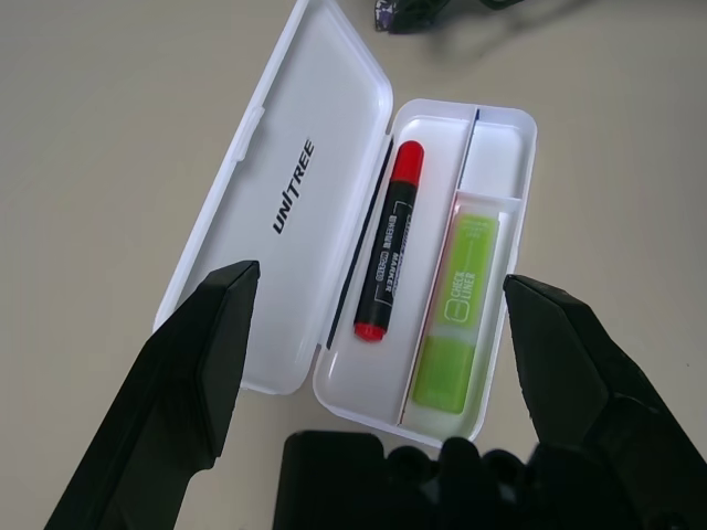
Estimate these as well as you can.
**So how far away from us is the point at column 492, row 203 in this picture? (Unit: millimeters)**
252 mm.

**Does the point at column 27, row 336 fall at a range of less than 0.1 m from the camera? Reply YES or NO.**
NO.

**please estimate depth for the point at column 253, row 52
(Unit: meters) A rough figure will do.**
0.35 m.

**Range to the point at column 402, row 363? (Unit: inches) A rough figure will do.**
9 in.

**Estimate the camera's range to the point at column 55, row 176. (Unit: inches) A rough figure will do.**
13 in.

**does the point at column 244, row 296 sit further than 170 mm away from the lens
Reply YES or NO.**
NO.

